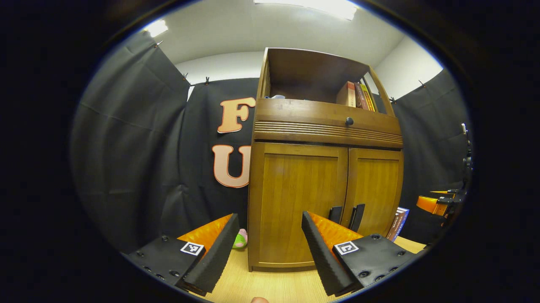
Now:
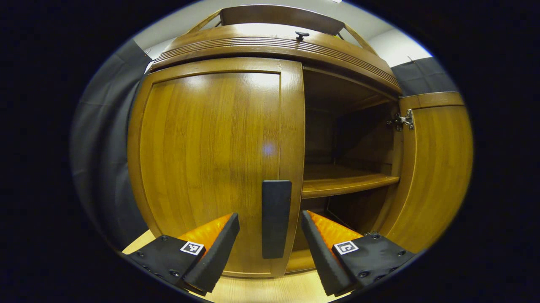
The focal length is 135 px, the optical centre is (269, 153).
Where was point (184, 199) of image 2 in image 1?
[290, 218]
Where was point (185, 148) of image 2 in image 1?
[296, 194]
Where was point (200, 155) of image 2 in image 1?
[303, 197]
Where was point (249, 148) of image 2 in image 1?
[324, 194]
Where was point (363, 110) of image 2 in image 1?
hidden
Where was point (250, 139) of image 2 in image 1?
[325, 190]
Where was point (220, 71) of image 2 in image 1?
[311, 156]
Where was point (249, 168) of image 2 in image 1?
[323, 202]
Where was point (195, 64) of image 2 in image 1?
[295, 147]
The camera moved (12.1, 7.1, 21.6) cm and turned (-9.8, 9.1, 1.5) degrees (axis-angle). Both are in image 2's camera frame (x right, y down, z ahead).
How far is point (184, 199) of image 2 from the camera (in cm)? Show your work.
Match in image 1: (290, 218)
Lens distortion: too large to triangulate
Depth by eye: about 14.7 cm
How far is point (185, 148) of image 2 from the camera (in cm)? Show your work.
Match in image 1: (296, 194)
Lens distortion: too large to triangulate
Depth by eye: about 14.5 cm
